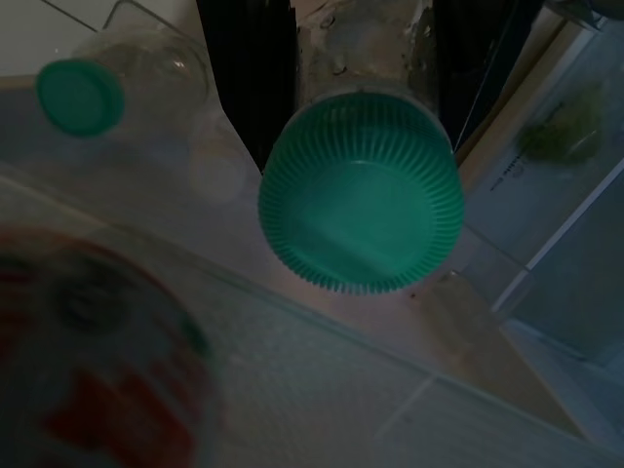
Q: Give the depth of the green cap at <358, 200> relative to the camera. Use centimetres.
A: 6.2 centimetres, roughly.
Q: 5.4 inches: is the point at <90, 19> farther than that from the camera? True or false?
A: True
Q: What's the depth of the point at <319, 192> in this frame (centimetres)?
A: I'd estimate 6.3 centimetres.
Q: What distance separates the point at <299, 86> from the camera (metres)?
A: Around 0.077 metres.
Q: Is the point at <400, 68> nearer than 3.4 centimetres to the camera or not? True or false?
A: False
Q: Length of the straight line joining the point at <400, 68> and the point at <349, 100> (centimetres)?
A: About 1.7 centimetres, straight-line.
